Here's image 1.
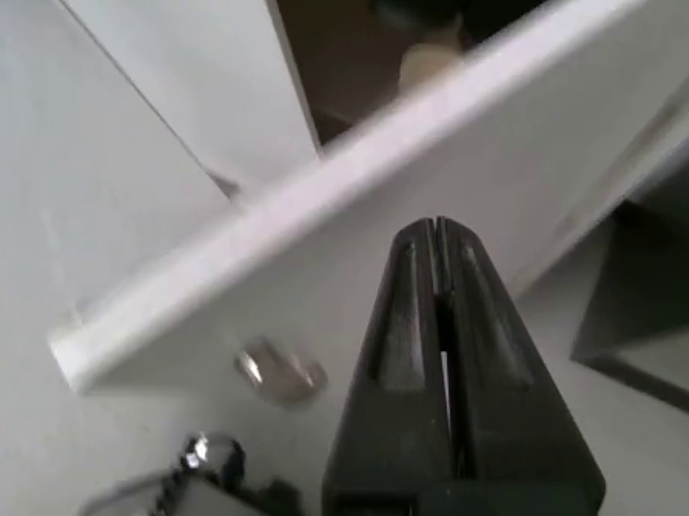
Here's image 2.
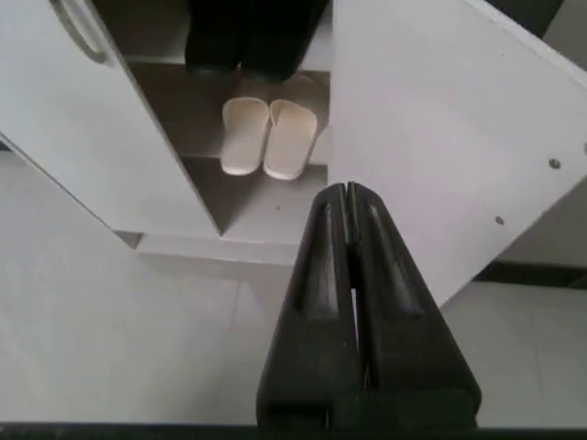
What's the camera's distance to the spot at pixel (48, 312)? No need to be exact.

About 104 centimeters.

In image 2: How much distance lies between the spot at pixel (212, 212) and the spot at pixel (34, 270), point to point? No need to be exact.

About 54 centimeters.

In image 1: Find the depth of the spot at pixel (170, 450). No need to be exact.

About 91 centimeters.

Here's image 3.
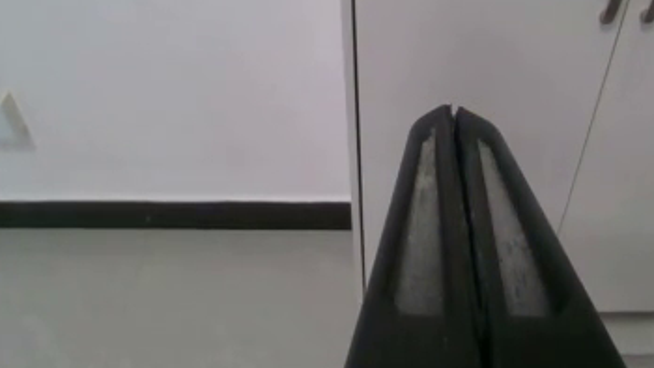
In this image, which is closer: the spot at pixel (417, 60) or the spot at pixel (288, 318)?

The spot at pixel (417, 60).

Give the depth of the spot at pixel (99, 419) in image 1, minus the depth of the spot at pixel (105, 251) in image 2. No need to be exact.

-17 centimeters.

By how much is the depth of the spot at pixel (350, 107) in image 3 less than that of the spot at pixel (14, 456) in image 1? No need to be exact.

36 centimeters.

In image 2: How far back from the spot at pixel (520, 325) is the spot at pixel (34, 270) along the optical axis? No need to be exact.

About 17 centimeters.

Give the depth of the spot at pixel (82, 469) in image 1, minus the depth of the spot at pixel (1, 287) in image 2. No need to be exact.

-16 centimeters.

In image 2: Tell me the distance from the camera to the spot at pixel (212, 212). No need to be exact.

About 97 centimeters.

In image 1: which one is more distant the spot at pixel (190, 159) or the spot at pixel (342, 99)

The spot at pixel (190, 159).

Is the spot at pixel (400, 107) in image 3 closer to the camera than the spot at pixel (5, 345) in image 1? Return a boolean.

True

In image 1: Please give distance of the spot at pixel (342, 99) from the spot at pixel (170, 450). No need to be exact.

About 68 centimeters.

